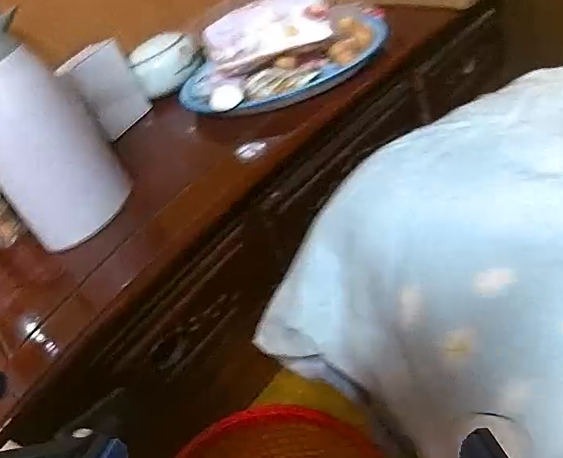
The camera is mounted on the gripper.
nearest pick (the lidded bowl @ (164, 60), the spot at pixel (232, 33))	The spot at pixel (232, 33).
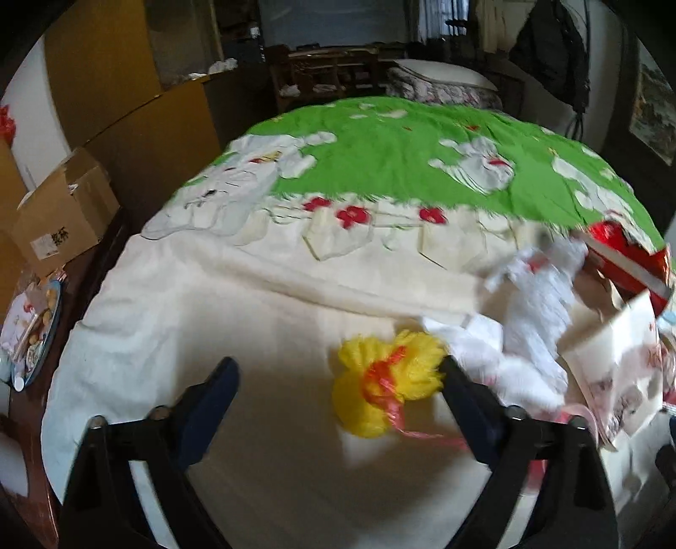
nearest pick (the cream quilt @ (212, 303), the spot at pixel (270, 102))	The cream quilt @ (212, 303).
